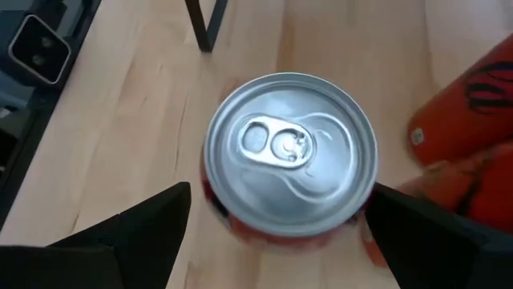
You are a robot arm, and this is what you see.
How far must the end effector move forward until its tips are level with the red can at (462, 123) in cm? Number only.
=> 5.6
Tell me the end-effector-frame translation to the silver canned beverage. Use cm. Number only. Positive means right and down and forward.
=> 0.2, -2.1, -1.6
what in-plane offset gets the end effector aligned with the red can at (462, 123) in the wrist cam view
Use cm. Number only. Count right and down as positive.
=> 11.7, -1.3
